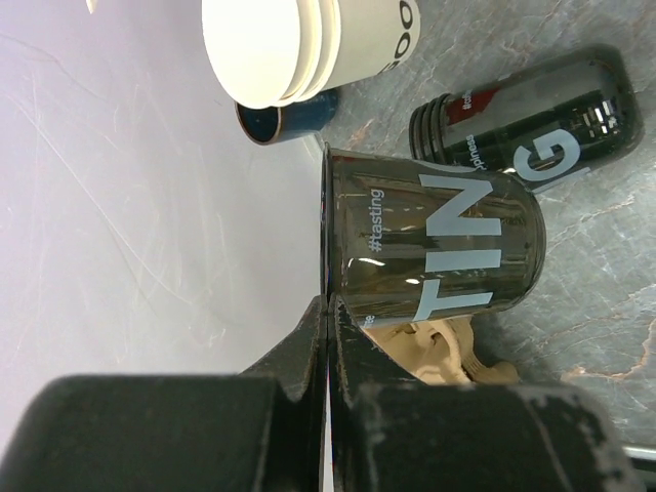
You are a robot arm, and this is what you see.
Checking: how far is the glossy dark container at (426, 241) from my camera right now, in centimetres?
15.0
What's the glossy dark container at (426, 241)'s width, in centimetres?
6.3
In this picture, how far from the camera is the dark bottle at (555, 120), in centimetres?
21.0
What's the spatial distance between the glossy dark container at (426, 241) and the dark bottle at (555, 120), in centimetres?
12.0
